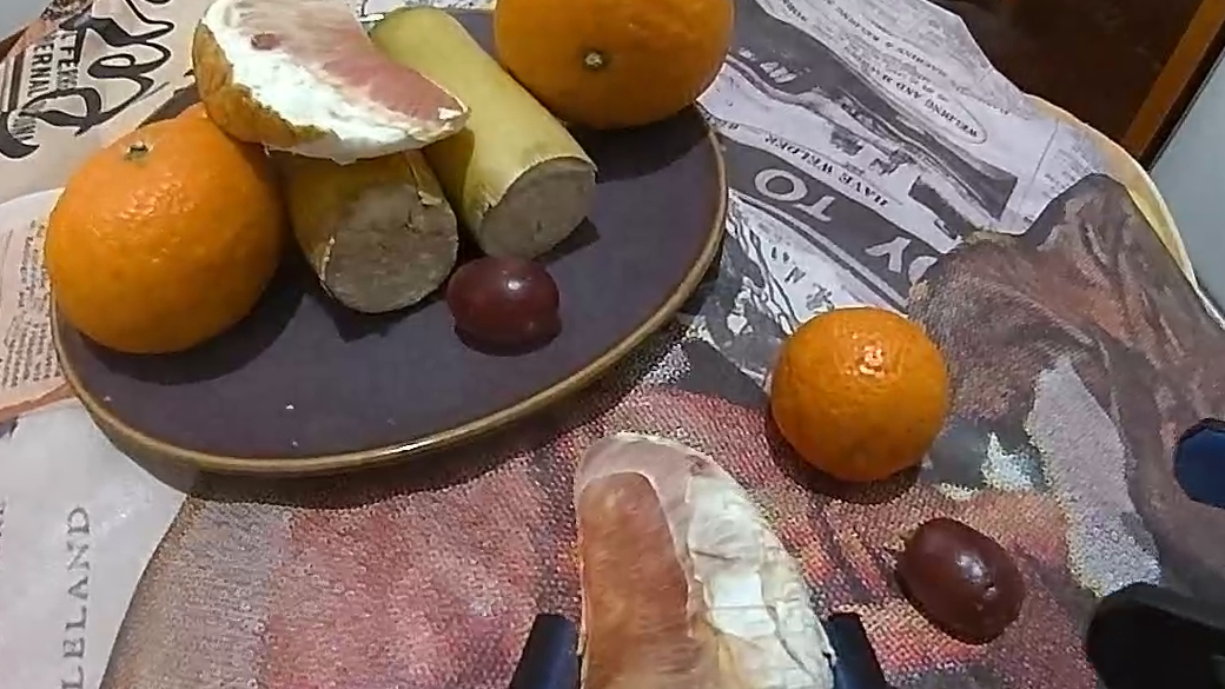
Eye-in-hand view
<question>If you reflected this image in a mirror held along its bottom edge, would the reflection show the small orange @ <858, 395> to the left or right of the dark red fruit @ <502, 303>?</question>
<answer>Right</answer>
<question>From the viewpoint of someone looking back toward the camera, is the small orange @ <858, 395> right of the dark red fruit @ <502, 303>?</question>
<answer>No</answer>
